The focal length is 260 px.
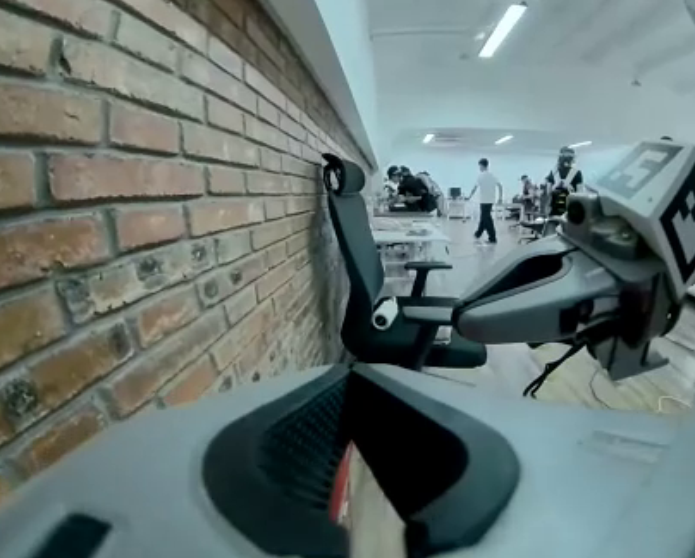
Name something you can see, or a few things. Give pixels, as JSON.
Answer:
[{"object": "box", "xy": [341, 484]}]

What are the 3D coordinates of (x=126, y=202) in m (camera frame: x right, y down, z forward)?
(-0.250, -0.078, 0.229)

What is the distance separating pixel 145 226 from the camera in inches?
10.30

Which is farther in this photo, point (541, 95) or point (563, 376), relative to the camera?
point (541, 95)

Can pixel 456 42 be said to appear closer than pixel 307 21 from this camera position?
No

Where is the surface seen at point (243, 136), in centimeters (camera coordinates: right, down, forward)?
(-21.2, -28.3, 45.2)

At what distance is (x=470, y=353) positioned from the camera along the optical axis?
889 millimetres

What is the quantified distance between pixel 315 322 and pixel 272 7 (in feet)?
3.36

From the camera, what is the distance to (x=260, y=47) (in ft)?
1.47

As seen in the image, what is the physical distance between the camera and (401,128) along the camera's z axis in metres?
3.68

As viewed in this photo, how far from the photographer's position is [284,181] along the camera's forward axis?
67.9 cm

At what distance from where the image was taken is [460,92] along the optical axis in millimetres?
3178

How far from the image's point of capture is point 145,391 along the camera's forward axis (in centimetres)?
26.7

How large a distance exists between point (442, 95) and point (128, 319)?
4477 mm

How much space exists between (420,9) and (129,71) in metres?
3.19

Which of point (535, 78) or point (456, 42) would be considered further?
point (535, 78)

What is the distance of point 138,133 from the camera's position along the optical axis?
0.23m

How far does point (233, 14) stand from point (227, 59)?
11.0 cm
